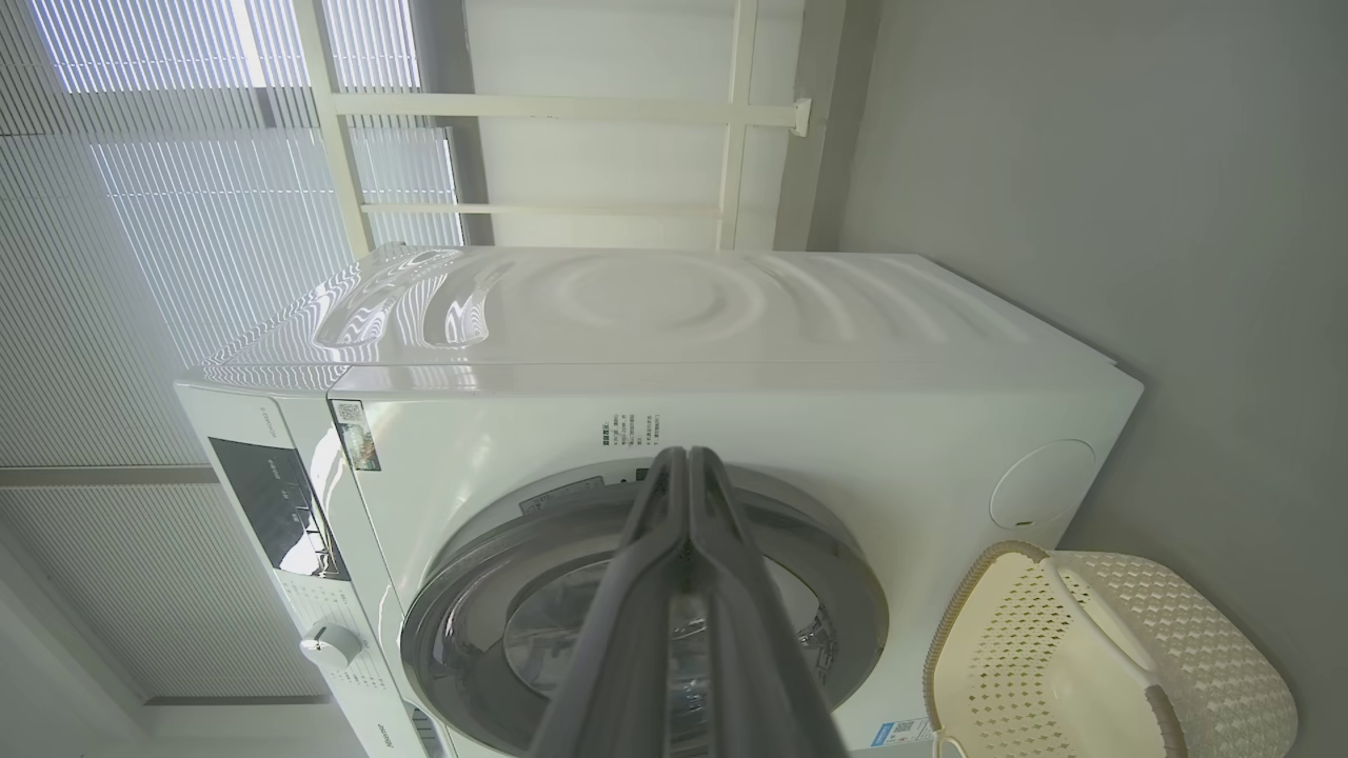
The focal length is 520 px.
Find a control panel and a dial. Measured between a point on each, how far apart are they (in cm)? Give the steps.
Control panel: at (280, 506), depth ~ 44.8 cm
Dial: at (328, 644), depth ~ 52.0 cm
Offset across the image ~ 15.4 cm
Depth offset = 52.0 - 44.8 = 7.2 cm
Distance = sqrt(offset across the image**2 + depth offset**2) = sqrt(15.4**2 + 7.2**2) = 17.0 cm
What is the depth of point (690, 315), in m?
0.561
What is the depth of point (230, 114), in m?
1.212
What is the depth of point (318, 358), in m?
0.431
